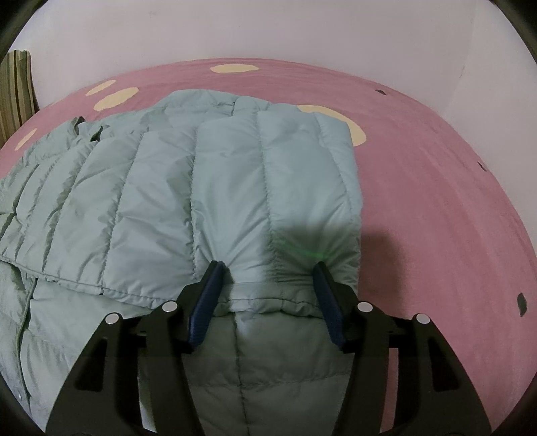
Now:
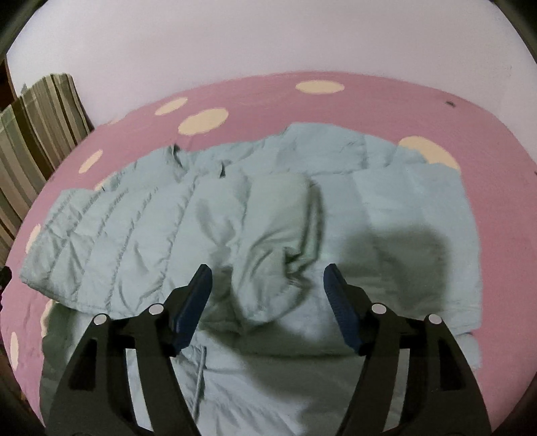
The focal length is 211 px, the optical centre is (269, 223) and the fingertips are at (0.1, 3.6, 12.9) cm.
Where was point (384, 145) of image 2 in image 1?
[259, 103]
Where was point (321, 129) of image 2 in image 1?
[197, 93]
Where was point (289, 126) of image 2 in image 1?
[171, 93]
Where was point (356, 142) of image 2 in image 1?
[227, 102]
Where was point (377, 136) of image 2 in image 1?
[261, 98]
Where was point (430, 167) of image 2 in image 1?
[300, 113]
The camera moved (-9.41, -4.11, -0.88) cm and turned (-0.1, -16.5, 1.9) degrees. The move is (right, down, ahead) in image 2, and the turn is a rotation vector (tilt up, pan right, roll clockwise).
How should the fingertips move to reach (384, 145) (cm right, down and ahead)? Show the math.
Same point in image 1: (259, 103)
Lens distortion: too large to triangulate
Estimated depth ≈ 21.3 cm
Right of the camera ≈ 13.9 cm
Down from the camera ≈ -9.4 cm
From the fingertips = (right, down, depth) − fingertips = (13.9, -9.4, 21.3) − (0.1, 3.6, 12.9) = (13.8, -13.0, 8.4) cm
If I closed now, would that point be between the fingertips? no
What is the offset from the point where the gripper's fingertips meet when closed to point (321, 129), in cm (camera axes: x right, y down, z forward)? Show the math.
Same point in image 1: (197, 93)
Lens distortion: too large to triangulate
Estimated depth ≈ 23.7 cm
Right of the camera ≈ 6.5 cm
Down from the camera ≈ -11.6 cm
From the fingertips = (right, down, depth) − fingertips = (6.5, -11.6, 23.7) − (0.1, 3.6, 12.9) = (6.4, -15.2, 10.8) cm
If I closed now, would that point be between the fingertips? no
